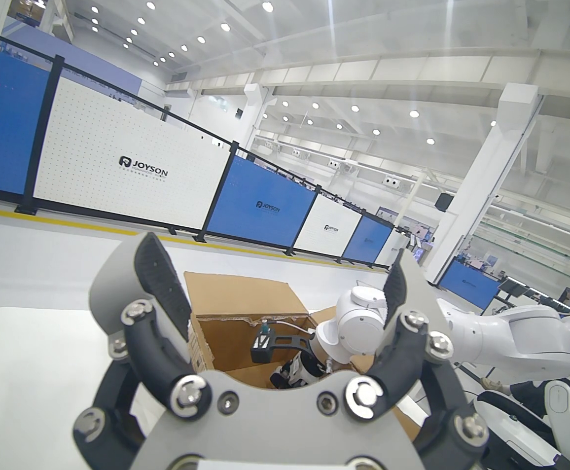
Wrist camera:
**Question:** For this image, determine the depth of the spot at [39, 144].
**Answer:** About 1.61m

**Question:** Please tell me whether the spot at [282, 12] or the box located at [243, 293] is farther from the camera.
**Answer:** The spot at [282, 12]

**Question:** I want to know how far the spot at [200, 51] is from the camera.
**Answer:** About 8.97m

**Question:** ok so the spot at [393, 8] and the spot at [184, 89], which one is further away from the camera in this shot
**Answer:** The spot at [184, 89]

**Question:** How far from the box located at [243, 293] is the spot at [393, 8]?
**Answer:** About 8.00m

